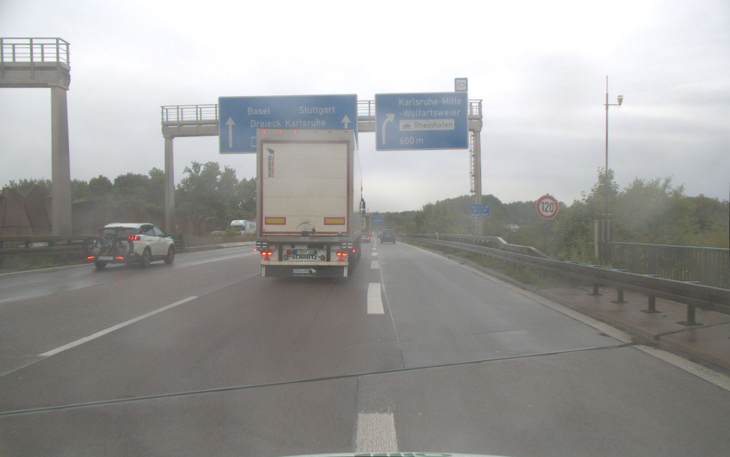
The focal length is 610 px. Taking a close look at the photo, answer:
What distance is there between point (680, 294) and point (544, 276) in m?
8.11

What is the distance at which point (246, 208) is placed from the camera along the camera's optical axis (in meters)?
15.2

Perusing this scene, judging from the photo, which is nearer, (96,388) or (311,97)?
(96,388)

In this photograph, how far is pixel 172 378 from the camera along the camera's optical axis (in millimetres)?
6151

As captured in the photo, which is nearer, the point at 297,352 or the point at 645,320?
the point at 297,352

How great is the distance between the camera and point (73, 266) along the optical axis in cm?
2331

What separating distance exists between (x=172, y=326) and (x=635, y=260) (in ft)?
31.9

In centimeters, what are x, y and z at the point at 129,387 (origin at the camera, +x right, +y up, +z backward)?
(-226, -144, -574)

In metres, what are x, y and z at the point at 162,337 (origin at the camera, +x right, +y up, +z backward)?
(-2.87, -1.48, -8.43)

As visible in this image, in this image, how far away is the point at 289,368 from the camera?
6655 millimetres

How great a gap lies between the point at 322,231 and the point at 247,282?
86.2 inches

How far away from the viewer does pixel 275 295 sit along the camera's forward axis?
13439 mm

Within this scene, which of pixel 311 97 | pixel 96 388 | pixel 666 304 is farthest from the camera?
pixel 311 97

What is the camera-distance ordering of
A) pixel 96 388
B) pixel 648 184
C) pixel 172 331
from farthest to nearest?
1. pixel 648 184
2. pixel 172 331
3. pixel 96 388

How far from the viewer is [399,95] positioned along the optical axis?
39.7 metres

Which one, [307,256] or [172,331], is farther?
[307,256]

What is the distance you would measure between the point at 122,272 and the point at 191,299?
9.04 meters

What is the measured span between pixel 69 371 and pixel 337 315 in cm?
477

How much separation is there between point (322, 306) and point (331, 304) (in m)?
0.30

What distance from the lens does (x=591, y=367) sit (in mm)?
6713

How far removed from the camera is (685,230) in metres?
18.4

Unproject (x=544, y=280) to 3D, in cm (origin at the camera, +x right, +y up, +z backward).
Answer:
(454, -139, -1606)

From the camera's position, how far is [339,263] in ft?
50.3
